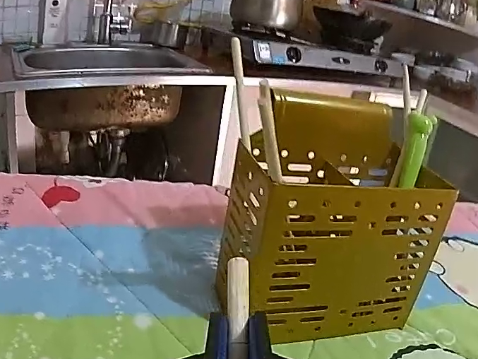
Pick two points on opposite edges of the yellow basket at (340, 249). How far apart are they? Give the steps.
Actual size ≈ 18.5 cm
Edges: (320, 338), (358, 101)
Apparent size = sqrt((358 - 320)^2 + (338 - 101)^2) = 240 px
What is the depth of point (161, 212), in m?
0.429
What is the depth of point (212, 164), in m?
1.276
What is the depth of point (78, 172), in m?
1.465
